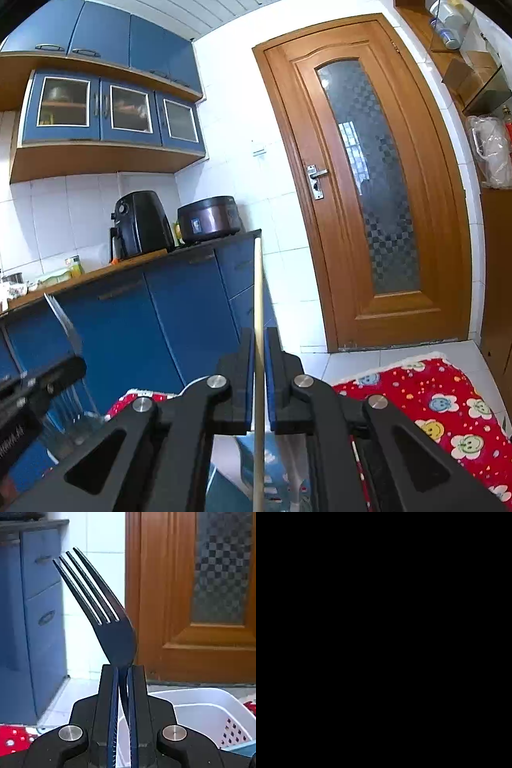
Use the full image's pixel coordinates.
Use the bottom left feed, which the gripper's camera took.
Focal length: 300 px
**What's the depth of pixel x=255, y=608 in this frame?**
roughly 1.30 m

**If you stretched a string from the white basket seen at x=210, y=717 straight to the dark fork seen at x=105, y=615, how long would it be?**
roughly 0.23 m

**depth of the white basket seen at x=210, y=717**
roughly 0.31 m

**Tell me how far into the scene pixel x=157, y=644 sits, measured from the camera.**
roughly 1.42 m

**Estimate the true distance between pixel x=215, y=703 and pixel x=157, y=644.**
roughly 1.12 m

